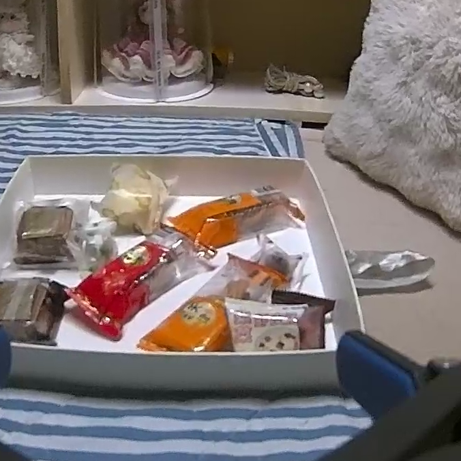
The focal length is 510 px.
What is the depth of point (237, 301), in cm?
39.1
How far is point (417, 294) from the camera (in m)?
0.471
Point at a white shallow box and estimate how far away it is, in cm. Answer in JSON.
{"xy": [176, 363], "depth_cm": 34.0}
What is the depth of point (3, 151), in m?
0.645
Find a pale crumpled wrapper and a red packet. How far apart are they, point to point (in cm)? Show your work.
Pale crumpled wrapper: at (134, 196), depth ~ 50.3 cm
Red packet: at (131, 281), depth ~ 42.3 cm
Difference in the image plane ~ 7.4 cm
Depth difference = 50.3 - 42.3 = 8.0 cm
Distance = sqrt(difference in the image plane**2 + depth difference**2) = sqrt(7.4**2 + 8.0**2) = 10.9 cm
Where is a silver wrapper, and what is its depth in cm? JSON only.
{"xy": [390, 264], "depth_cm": 48.7}
